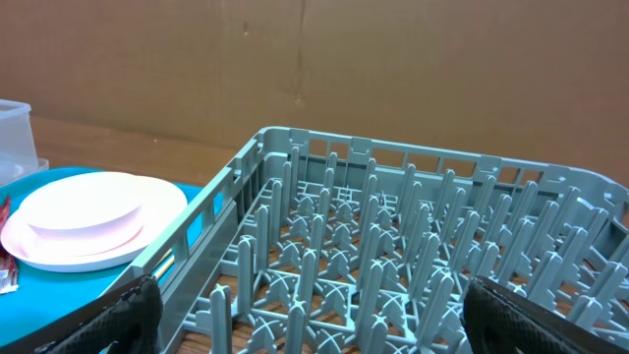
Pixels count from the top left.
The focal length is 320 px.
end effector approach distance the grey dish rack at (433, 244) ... 15.8 centimeters
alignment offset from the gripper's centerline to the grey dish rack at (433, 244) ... 10.6 centimeters to the right, then 10.0 centimeters down
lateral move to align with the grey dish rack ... 10.6 centimeters to the right
